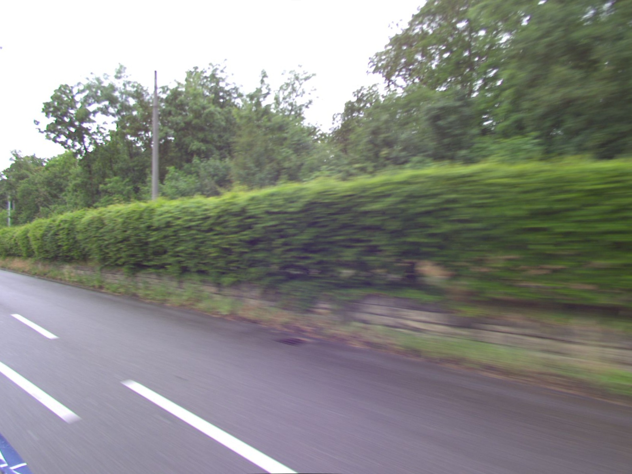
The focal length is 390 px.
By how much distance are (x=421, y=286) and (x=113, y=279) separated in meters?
11.2

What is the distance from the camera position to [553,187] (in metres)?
4.66

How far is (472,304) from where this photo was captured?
223 inches

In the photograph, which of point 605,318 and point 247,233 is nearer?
point 605,318

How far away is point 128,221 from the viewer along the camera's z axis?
38.0ft

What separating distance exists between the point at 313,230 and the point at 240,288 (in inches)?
107

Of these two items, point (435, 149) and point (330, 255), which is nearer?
point (330, 255)

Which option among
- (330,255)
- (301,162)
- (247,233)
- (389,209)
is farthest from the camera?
(301,162)

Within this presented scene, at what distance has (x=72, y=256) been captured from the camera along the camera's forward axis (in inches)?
641

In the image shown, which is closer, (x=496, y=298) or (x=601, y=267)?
(x=601, y=267)

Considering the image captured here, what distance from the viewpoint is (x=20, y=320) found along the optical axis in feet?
25.3

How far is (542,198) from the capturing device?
4.72 metres

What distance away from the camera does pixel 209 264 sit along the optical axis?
30.6 ft

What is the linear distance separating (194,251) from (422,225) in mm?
5944

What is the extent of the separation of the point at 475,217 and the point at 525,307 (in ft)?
4.42

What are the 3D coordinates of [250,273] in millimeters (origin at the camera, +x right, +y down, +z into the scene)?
(-1394, 766, 8327)

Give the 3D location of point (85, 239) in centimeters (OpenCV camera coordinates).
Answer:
(-860, 11, 1437)

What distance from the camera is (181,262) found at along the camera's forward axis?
10127 mm

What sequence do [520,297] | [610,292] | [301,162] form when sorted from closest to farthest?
[610,292]
[520,297]
[301,162]

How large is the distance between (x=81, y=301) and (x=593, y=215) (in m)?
11.6

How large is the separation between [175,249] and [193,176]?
16.2 m

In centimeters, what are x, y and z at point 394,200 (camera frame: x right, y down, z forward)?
(114, -51, 583)

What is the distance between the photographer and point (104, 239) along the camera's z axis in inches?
509
